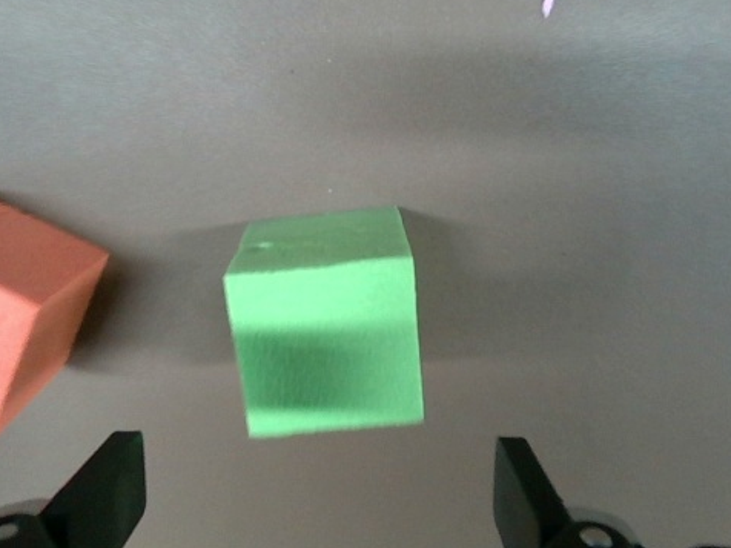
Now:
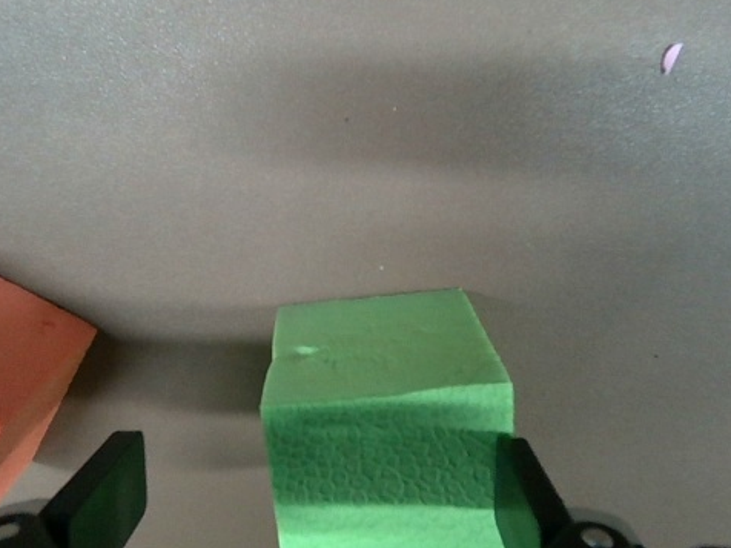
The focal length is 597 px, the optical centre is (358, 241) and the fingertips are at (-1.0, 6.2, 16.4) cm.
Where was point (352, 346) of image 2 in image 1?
[300, 241]
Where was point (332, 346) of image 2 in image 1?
[285, 242]
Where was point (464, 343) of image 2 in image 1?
[385, 236]
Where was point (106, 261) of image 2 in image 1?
[112, 198]
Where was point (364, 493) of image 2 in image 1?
[304, 346]
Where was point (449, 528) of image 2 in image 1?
[370, 374]
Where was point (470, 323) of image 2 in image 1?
[395, 224]
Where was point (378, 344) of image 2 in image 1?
[320, 240]
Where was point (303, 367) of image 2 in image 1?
[260, 254]
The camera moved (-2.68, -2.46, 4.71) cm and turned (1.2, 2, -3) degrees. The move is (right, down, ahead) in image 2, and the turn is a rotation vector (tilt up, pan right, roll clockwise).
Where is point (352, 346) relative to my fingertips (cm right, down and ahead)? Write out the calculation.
In image 1: (300, 241)
Lens distortion: small
Corrected for the turn = (300, 241) rotated by (-1.2, -2, 3) degrees = (279, 250)
Disparity in y = 250 − 346 = -96 px
Pixels from centre = 250 − 241 = 9 px
Depth = (focal length × move down − pixels from centre × move ahead) / disparity = (597 × (-2.46) − 9 × 4.71) / (-96) = (-1468.62 − 42.39) / (-96) = -1511.01 / (-96) = 15.7 cm
Right of the camera = (x − centre x) × depth / focal length = (352 − 358) × 15.7 / 597 = -0.2 cm
Down from the camera = (y − centre y) × depth / focal length = (346 − 241) × 15.7 / 597 = 2.8 cm
Offset = (right, down, depth) − fingertips = (-0.2, 2.8, 15.7) − (-1.0, 6.2, 16.4) = (0.8, -3.4, -0.7) cm
Between the fingers? no
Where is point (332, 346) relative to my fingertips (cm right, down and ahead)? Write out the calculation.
In image 1: (285, 242)
Lens distortion: small
Corrected for the turn = (285, 242) rotated by (-1.2, -2, 3) degrees = (263, 250)
Disparity in y = 250 − 346 = -96 px
Pixels from centre = 250 − 241 = 9 px
Depth = (focal length × move down − pixels from centre × move ahead) / disparity = (597 × (-2.46) − 9 × 4.71) / (-96) = (-1468.62 − 42.39) / (-96) = -1511.01 / (-96) = 15.7 cm
Right of the camera = (x − centre x) × depth / focal length = (332 − 358) × 15.7 / 597 = -0.7 cm
Down from the camera = (y − centre y) × depth / focal length = (346 − 241) × 15.7 / 597 = 2.8 cm
Offset = (right, down, depth) − fingertips = (-0.7, 2.8, 15.7) − (-1.0, 6.2, 16.4) = (0.3, -3.4, -0.7) cm
Between the fingers? no
